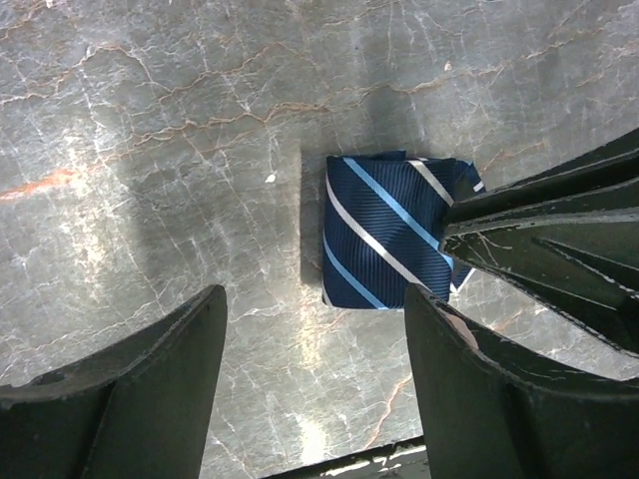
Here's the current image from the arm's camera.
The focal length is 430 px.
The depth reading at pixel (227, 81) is 184 mm.
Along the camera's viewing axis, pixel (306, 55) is 192 mm out.
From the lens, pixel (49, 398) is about 54 mm away.
